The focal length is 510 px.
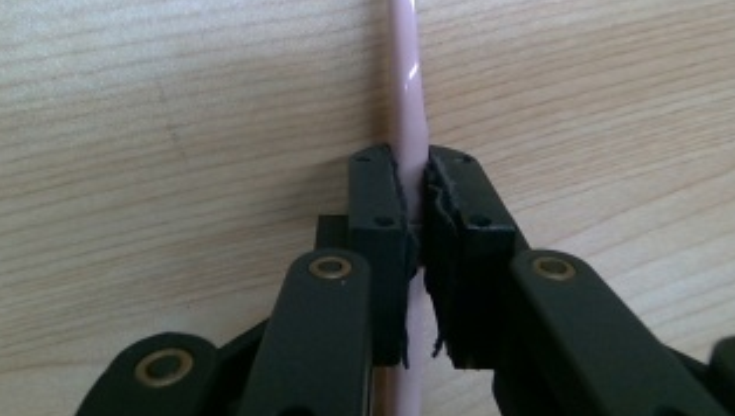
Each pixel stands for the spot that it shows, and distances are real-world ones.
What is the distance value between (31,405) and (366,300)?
0.285ft

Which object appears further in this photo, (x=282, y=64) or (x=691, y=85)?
(x=691, y=85)

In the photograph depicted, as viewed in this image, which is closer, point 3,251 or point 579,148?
point 3,251

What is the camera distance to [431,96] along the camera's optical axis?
10.9 cm

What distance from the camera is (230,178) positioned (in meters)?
0.104

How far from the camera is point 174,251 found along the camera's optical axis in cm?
10.6

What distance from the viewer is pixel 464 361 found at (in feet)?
0.279

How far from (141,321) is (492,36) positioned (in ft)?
0.319

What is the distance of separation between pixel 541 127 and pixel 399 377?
6.4cm

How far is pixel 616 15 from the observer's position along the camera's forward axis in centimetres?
11.4

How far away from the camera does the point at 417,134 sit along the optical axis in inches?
3.79

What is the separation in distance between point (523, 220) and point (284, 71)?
6.5cm

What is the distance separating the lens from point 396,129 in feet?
0.329

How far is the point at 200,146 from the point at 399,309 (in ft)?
0.173

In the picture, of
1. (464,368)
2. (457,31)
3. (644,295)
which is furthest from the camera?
(644,295)

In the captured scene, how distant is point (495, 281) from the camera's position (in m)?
0.079

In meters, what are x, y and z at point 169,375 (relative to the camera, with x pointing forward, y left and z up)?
(0.059, 0.023, -0.019)

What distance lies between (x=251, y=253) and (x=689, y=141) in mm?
109

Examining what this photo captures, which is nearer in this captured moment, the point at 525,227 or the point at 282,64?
the point at 282,64

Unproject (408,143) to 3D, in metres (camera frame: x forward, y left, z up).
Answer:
(0.096, -0.008, 0.012)

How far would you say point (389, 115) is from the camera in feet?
0.343

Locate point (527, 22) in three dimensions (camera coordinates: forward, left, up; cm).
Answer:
(11.0, -3.5, 4.1)

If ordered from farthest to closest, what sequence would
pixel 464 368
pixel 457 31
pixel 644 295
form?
pixel 644 295
pixel 457 31
pixel 464 368
